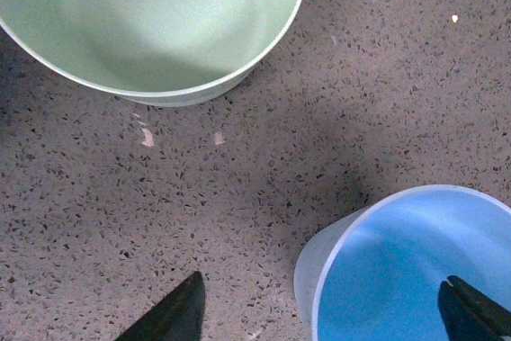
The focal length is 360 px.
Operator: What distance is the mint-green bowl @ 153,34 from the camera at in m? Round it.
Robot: 0.17 metres.
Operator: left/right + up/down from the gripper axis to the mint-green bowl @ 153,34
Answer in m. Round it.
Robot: Left 0.07 metres; up 0.06 metres.
